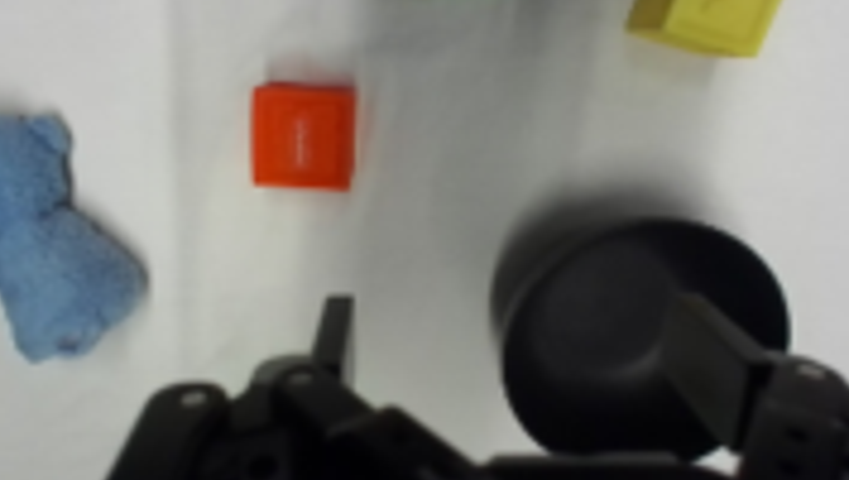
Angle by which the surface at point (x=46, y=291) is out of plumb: 68 degrees
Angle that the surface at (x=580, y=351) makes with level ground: 5 degrees
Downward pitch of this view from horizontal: 72 degrees
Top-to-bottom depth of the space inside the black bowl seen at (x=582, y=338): 5.2 centimeters
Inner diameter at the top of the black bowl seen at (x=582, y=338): 16.3 centimeters
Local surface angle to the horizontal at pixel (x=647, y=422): 59 degrees
